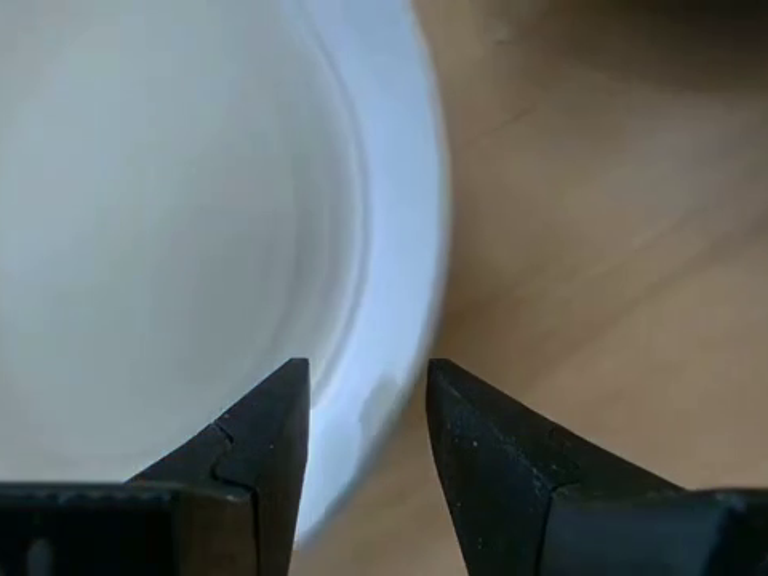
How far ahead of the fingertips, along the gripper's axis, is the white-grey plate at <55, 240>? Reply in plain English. The axial distance from the jaws to the white-grey plate at <55, 240> is 0.037 m.
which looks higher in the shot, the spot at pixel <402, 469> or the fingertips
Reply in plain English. In the shot, the fingertips appear higher than the spot at pixel <402, 469>.
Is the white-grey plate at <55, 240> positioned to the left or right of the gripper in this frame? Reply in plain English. For alignment with the white-grey plate at <55, 240>, the direction of travel is left.
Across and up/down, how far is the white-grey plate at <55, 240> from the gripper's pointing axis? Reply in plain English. The alignment correction needed for the white-grey plate at <55, 240> in the end effector's frame is 0.083 m left and 0.021 m up.
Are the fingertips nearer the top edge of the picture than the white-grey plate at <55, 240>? No.
